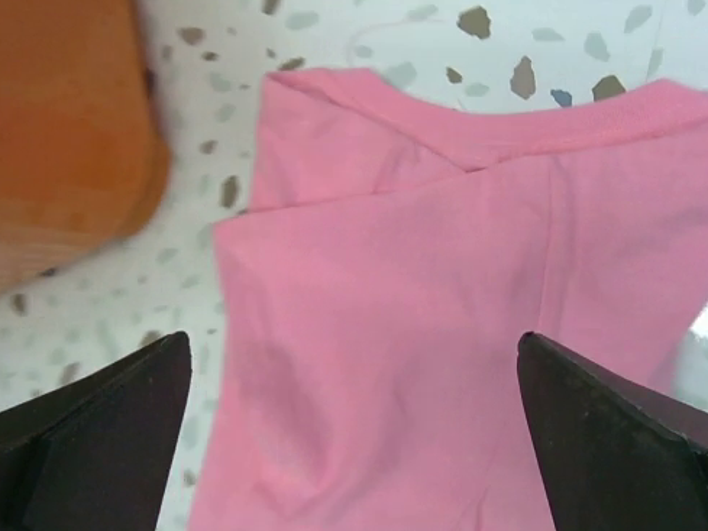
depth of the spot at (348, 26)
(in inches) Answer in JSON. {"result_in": 12.7}
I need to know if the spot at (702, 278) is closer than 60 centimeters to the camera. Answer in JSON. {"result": true}
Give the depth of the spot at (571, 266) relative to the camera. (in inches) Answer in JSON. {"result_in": 10.5}
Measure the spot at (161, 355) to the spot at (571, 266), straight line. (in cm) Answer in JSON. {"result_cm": 20.3}
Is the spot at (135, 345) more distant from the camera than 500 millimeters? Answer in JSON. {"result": false}
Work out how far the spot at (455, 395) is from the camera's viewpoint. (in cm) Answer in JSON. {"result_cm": 28.5}
